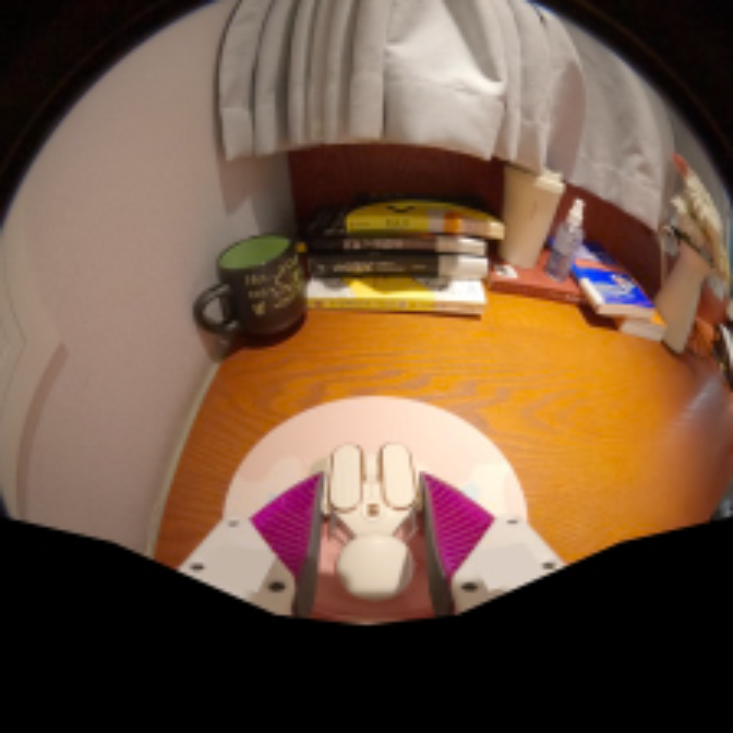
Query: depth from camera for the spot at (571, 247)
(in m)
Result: about 0.299 metres
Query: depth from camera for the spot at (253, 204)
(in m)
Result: about 0.315 metres
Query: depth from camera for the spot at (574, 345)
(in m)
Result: about 0.293 metres
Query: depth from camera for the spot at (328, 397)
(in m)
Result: about 0.257 metres
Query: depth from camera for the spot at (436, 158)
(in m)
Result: about 0.360 metres
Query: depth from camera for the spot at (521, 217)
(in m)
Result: about 0.310 metres
